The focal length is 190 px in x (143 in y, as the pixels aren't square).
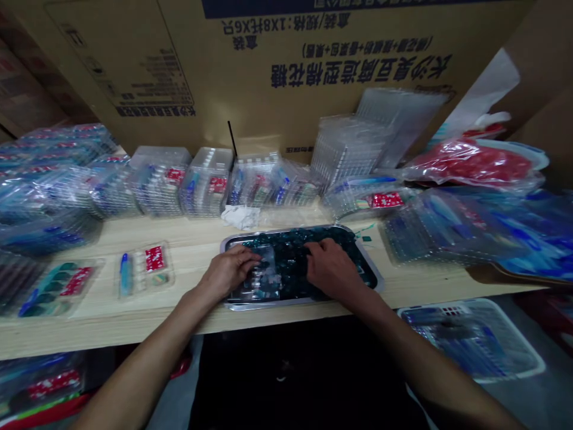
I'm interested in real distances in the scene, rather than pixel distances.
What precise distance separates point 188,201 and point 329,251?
34.5cm

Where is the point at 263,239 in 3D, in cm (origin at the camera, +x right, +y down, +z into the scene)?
(-5.4, 7.5, 44.2)

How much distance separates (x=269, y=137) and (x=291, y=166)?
0.175m

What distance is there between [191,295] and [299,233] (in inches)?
10.78

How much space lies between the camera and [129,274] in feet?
1.213

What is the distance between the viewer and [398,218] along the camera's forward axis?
436mm

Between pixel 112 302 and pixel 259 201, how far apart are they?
421 mm

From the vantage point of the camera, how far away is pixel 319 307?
34.0 centimetres

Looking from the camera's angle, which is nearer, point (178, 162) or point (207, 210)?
point (207, 210)

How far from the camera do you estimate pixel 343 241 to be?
0.441 meters

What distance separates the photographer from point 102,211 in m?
0.470

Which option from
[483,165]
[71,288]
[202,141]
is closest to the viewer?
[71,288]

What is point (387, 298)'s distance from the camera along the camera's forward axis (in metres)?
0.352

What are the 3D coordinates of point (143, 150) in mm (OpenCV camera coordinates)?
(-438, -261, 537)

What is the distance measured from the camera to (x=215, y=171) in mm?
518

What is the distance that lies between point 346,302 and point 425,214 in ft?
0.788

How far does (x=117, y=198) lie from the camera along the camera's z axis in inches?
17.13

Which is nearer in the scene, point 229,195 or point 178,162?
point 229,195

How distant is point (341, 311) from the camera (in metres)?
0.343

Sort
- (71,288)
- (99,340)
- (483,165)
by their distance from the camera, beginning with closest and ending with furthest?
(99,340) → (71,288) → (483,165)

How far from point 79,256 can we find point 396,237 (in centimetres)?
73.7

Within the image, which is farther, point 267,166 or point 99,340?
point 267,166

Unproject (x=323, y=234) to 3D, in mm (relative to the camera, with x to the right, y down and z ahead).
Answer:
(84, 61, 453)
